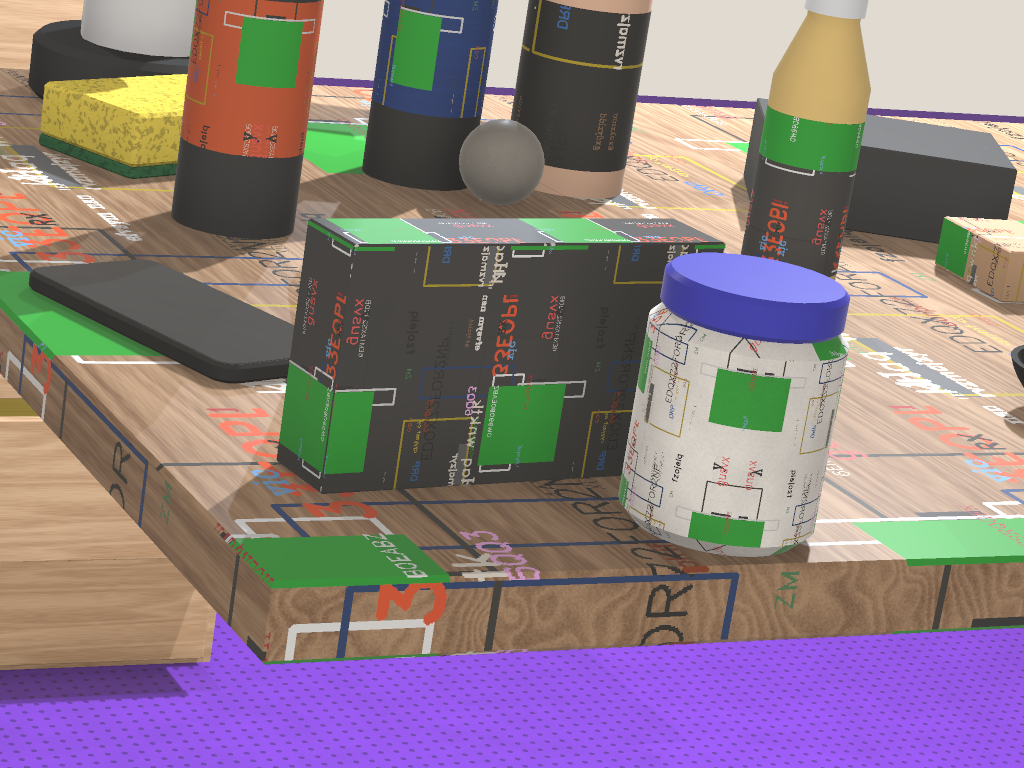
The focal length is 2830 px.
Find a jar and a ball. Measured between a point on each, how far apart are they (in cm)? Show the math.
Jar: pixel (735, 404), depth ≈ 99.7 cm
Ball: pixel (501, 162), depth ≈ 147.5 cm
Offset across the image ≈ 14.9 cm
Depth offset = 147.5 − 99.7 = 47.8 cm
Distance = √(offset across the image² + depth offset²) = √(14.9² + 47.8²) = 50.1 cm
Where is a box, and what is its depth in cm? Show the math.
Position in the image: (470, 348)
Edges: (500, 482), (502, 219)
Size in the image = √((502 − 500)² + (482 − 219)²) = 263 px
Actual size ≈ 9.8 cm
Depth = focal length × actual size ÷ size in the image = 2830 × 9.8 ÷ 263 = 105.5 cm
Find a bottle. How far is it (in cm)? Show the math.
Position in the image: (811, 141)
Edges: (764, 124), (861, 141)
Size in the image = √((861 − 764)² + (141 − 124)²) = 98 px
Actual size ≈ 4.7 cm
Depth = focal length × actual size ÷ size in the image = 2830 × 4.7 ÷ 98 = 135.7 cm
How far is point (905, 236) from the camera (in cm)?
157.1
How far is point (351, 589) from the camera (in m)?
0.941
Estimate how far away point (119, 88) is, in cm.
147.7
